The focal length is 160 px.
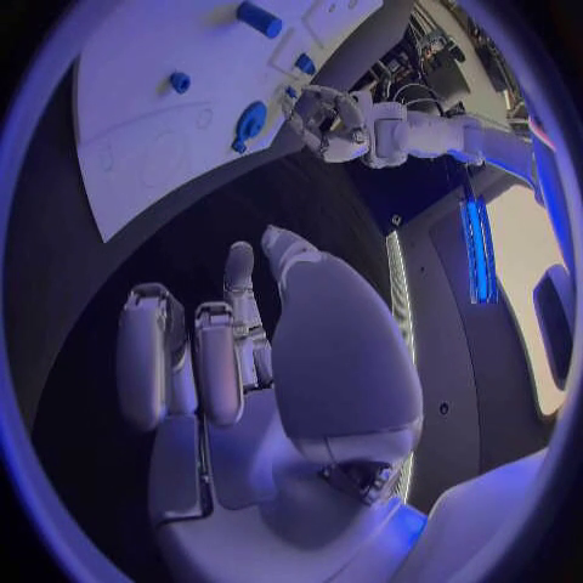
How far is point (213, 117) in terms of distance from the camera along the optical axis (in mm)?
148

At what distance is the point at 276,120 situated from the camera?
279 millimetres

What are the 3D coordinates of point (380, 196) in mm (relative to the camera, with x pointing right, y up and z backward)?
(1735, 1404, -2554)

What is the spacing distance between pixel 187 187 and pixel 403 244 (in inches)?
124.75

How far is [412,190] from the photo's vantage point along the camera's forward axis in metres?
2.241

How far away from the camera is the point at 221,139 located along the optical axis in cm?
19.6

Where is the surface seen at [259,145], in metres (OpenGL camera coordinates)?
(-0.064, 0.268, -0.318)

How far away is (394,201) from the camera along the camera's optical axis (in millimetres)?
2504

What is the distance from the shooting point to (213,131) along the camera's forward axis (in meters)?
0.169

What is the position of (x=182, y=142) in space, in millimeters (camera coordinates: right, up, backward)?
(-123, 140, -140)

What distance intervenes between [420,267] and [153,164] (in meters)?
2.760

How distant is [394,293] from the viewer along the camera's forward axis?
218.2cm

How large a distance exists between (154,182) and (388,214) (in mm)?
3492

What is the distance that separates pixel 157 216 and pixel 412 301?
2.503 m

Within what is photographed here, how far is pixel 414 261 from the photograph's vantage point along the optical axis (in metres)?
2.058

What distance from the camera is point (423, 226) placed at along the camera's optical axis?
214.8 cm

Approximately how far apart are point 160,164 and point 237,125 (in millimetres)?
128

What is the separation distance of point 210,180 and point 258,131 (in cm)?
13.1
